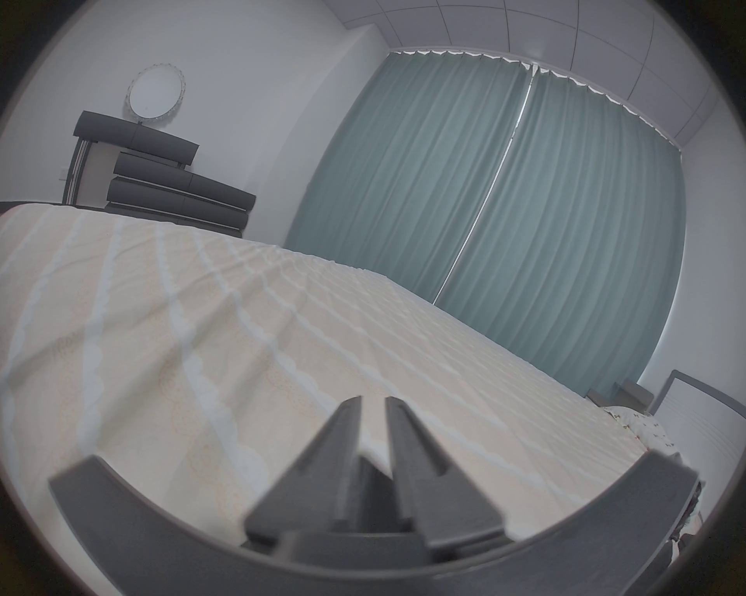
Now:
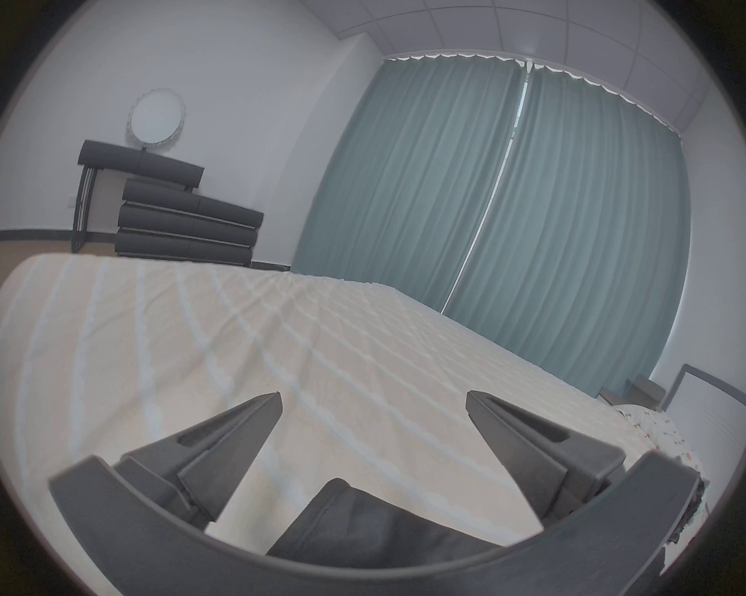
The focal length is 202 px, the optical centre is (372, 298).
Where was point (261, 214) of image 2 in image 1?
[254, 197]
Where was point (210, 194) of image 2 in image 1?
[203, 173]
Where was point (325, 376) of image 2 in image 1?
[309, 340]
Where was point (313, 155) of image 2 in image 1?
[311, 140]
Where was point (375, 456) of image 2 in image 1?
[367, 435]
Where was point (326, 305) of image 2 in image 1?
[316, 279]
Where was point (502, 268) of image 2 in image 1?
[496, 263]
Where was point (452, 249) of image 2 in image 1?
[446, 241]
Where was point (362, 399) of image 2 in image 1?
[352, 369]
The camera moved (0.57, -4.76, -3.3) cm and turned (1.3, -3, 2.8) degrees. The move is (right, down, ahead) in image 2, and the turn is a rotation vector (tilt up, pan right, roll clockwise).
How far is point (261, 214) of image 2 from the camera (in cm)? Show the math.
Match in image 1: (254, 197)
Lens distortion: too large to triangulate
Depth by eye ~ 161.7 cm
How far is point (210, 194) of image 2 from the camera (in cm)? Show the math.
Match in image 1: (203, 173)
Lens distortion: too large to triangulate
Depth by eye ~ 131.3 cm
